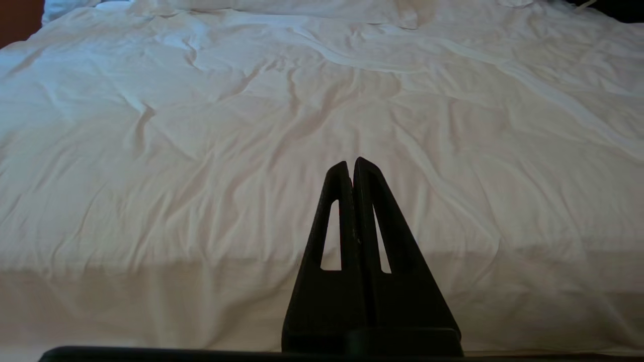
The camera is separated from the spot at (606, 135) by 18.6 inches.
The distance from the spot at (210, 163) to the spot at (548, 179) is 17.7 inches.
As the crow flies, the spot at (143, 247) to the spot at (606, 135) is 25.6 inches.
